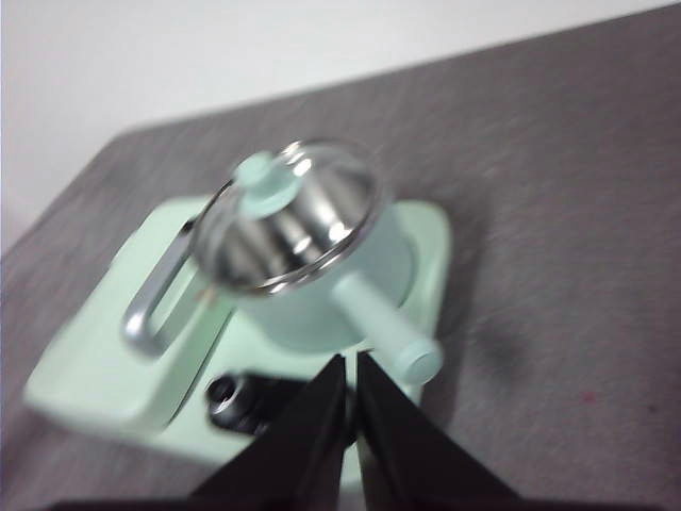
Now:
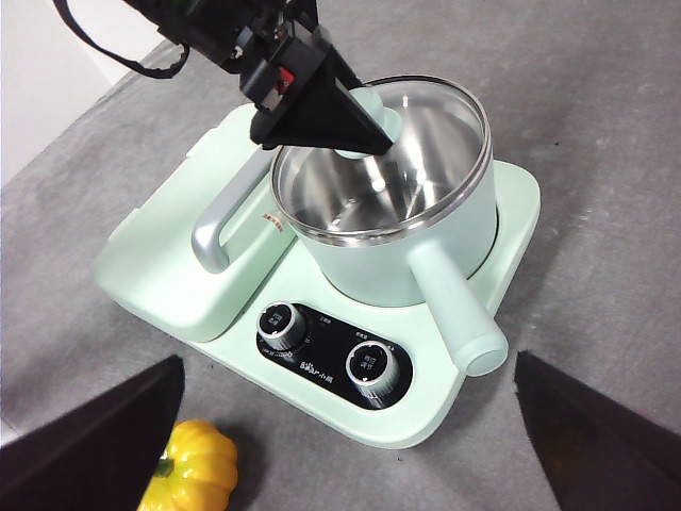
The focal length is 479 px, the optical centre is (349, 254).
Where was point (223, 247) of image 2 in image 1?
[157, 334]
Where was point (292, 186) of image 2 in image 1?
[215, 254]
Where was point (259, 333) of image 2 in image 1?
[208, 412]
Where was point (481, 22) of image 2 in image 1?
[369, 99]
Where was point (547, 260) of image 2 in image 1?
[470, 279]
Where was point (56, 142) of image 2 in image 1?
out of view
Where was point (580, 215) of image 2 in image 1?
[488, 235]
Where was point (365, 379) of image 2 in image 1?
hidden
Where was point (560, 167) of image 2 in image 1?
[462, 200]
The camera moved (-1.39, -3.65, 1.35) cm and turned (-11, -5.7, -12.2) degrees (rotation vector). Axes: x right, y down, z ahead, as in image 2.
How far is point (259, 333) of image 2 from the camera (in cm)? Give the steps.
In image 1: (208, 412)
Lens distortion: small
Corrected for the turn = (208, 412) rotated by (11, 5.7, 12.2) degrees = (244, 287)
Disparity in y = 287 - 333 = -46 px
Pixels from centre = 287 - 254 = 33 px
Depth = (focal length * move down - pixels from centre * move ahead) / disparity = (479 * (-3.65) - 33 * 1.35) / (-46) = (-1748.35 - 44.55) / (-46) = -1792.9 / (-46) = 39.0 cm
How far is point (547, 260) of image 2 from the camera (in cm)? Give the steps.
In image 1: (470, 279)
Lens distortion: small
Corrected for the turn = (470, 279) rotated by (11, 5.7, 12.2) degrees = (524, 218)
Disparity in y = 218 - 260 = -42 px
Pixels from centre = 218 - 254 = -36 px
Depth = (focal length * move down - pixels from centre * move ahead) / disparity = (479 * (-3.65) - (-36) * 1.35) / (-42) = (-1748.35 - (-48.6)) / (-42) = -1699.75 / (-42) = 40.5 cm
